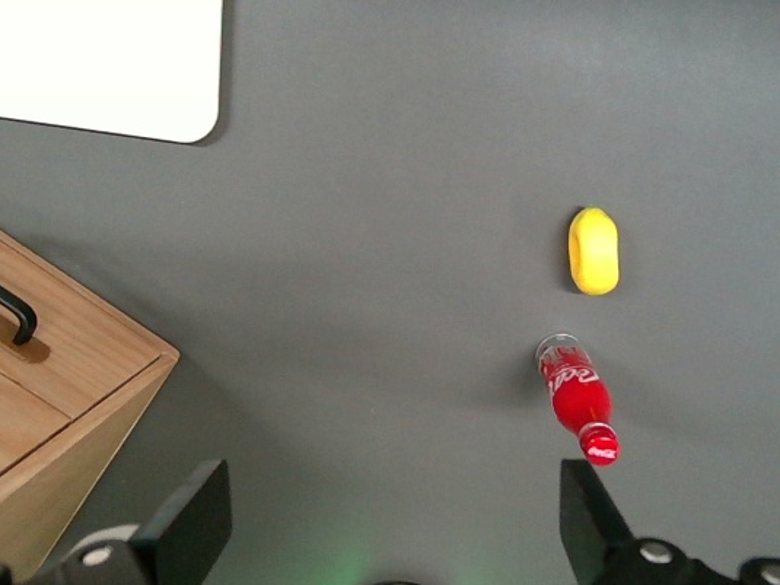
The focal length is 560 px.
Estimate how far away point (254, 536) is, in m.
0.675
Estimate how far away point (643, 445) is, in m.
0.631
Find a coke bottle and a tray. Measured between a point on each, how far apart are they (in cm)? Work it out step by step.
Coke bottle: at (579, 403), depth ≈ 47.6 cm
Tray: at (171, 88), depth ≈ 54.3 cm
Difference in the image plane ≈ 47.7 cm
Depth difference = 54.3 - 47.6 = 6.7 cm
Total distance = √(difference in the image plane² + depth difference²) = √(47.7² + 6.7²) = 48.2 cm
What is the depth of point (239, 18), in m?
0.527
